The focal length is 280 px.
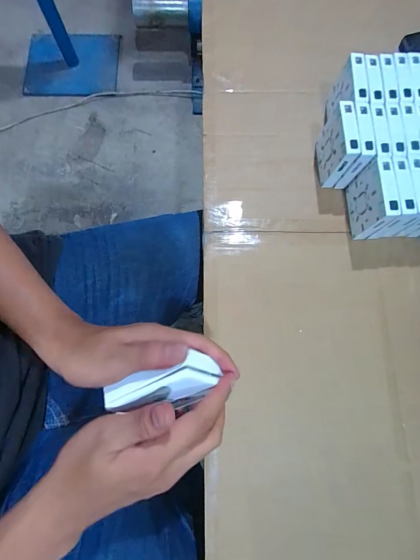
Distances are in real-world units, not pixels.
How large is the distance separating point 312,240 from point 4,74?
1.789 meters

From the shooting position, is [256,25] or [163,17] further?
[163,17]

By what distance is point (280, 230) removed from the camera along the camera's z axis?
1.507ft

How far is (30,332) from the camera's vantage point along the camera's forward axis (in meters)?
0.258

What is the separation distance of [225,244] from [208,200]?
0.082 meters

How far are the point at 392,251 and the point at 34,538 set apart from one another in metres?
0.539

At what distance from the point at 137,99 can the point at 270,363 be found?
1.493 m

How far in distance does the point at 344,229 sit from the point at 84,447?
0.449 meters

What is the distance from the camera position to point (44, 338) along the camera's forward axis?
252 mm

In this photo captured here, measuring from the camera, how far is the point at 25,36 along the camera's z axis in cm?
150.8

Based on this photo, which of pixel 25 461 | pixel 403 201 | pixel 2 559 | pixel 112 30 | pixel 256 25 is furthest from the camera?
pixel 112 30

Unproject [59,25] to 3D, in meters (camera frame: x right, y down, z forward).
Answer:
(-0.664, -1.124, 1.272)

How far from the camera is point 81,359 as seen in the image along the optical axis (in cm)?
23.3

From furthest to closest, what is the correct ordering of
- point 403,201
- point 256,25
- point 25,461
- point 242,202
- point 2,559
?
1. point 256,25
2. point 242,202
3. point 403,201
4. point 25,461
5. point 2,559

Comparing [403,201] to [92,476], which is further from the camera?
[403,201]

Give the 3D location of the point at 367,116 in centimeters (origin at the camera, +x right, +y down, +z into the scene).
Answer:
(22.4, -23.2, 41.2)

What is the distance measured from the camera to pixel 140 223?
45.6 cm

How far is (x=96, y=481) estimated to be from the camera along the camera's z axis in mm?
204

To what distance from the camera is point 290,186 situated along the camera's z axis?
481mm

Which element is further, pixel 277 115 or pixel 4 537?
pixel 277 115

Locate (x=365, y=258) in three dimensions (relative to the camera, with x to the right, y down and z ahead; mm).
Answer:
(244, -32, 450)

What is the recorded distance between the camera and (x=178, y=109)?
140.8cm

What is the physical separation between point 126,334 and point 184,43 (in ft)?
5.252
